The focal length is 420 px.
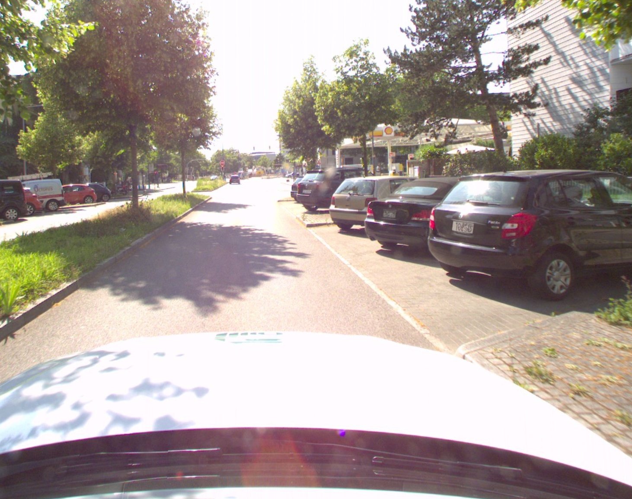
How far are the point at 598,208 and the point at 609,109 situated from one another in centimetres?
2127

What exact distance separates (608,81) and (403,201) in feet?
68.5

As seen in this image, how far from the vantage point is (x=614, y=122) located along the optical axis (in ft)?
63.7

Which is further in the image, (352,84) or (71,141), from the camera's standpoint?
(71,141)

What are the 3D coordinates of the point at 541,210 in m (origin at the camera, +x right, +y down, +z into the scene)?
(2.54, -0.50, 5.38)

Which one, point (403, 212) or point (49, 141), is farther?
point (49, 141)

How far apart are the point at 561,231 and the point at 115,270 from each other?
246 inches

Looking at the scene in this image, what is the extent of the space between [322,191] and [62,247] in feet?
33.4

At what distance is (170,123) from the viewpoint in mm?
13742

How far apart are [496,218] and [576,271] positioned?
45.4 inches

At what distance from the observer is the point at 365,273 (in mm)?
6921

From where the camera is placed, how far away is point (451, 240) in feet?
19.8

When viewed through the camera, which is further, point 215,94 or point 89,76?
point 215,94

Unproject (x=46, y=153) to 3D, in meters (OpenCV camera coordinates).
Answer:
(-16.05, -5.46, 22.18)

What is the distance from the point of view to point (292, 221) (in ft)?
44.4

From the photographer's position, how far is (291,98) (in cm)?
2395

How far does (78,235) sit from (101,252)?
8.90 ft

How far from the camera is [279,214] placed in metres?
15.7

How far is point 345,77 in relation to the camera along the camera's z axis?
1396 centimetres

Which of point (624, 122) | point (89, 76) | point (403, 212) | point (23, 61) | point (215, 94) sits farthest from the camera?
point (624, 122)

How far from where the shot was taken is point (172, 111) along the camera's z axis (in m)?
12.6

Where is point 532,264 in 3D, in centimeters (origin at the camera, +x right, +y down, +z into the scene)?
(236, 11, 531)

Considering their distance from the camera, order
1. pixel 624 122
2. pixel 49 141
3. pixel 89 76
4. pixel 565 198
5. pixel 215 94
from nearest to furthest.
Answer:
pixel 565 198 → pixel 89 76 → pixel 215 94 → pixel 624 122 → pixel 49 141
